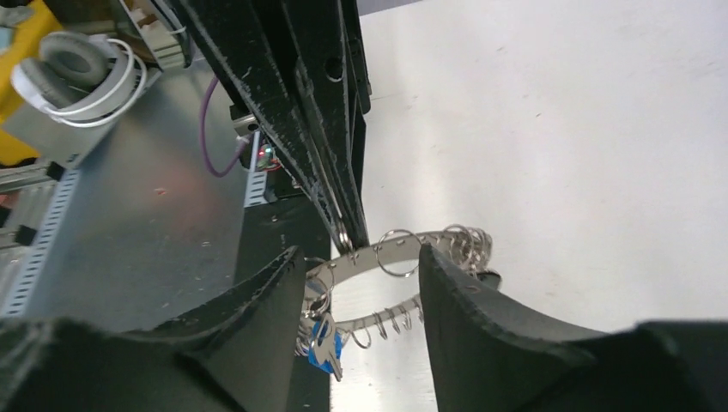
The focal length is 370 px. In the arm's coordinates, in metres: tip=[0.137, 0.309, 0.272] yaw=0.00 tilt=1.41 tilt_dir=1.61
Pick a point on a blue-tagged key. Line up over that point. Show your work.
Blue-tagged key: at (324, 354)
Going straight down, the gripper lands at: (426, 352)
Offset right in the picture ≈ -0.037 m
Offset up in the picture ≈ -0.027 m
Picture right, in the arm's axes = (cos(yaw), sin(yaw)) = (cos(0.00), sin(0.00)) = (1.000, 0.000)
Picture up, in the arm's axes = (-sin(yaw), cos(yaw)) = (0.000, 1.000)
Move = offset right × picture right + offset up × picture up = -0.037 × (1.000, 0.000) + (-0.027) × (0.000, 1.000) = (-0.037, -0.027) m
Target = tip + move = (0.137, 0.309) + (-0.037, -0.027) = (0.100, 0.282) m
Distance to move = √((-0.037)² + (-0.027)²) = 0.046 m
Already lined up (within 0.02 m)? 0.046 ≥ 0.02, so no
